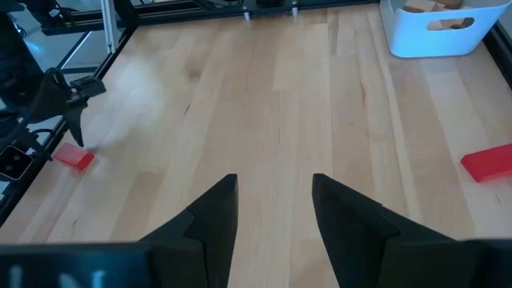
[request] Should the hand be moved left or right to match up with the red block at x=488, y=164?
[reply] I'm going with right.
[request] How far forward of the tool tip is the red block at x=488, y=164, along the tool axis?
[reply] 0.169 m in the pointing direction.
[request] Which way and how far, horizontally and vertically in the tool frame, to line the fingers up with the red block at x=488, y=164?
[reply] Move 0.253 m to the right and 0.070 m down.
